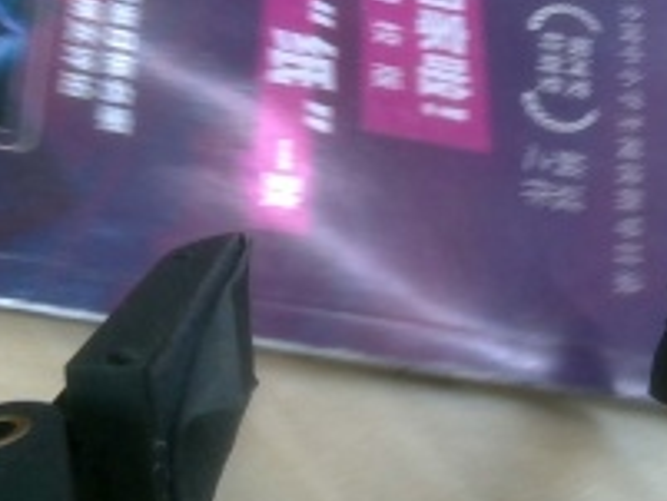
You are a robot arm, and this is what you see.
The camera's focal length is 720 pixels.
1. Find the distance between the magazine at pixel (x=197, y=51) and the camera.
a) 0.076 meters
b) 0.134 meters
b
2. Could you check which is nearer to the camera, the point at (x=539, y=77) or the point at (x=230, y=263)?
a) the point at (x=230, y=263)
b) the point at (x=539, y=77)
a
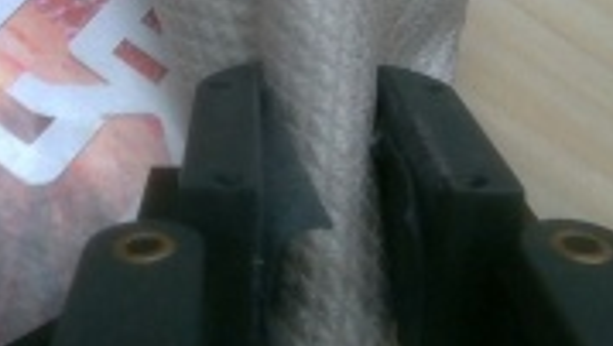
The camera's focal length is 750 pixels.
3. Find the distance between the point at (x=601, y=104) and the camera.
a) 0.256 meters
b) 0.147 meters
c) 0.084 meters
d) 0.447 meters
b
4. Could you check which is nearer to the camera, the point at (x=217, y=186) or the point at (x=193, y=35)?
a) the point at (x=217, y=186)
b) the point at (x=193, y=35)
a
